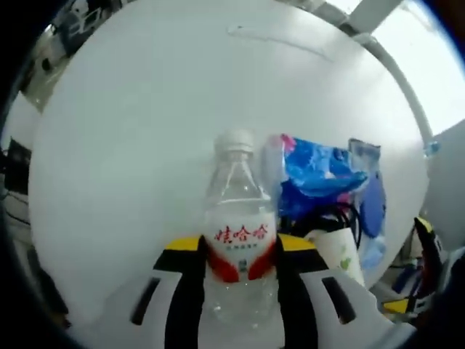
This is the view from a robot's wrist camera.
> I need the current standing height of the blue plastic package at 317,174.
Approx. 42 millimetres.
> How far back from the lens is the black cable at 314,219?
Approx. 146 millimetres.
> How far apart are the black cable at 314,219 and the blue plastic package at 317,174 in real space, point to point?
Approx. 49 millimetres.
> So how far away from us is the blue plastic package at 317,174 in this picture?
Approx. 139 millimetres.
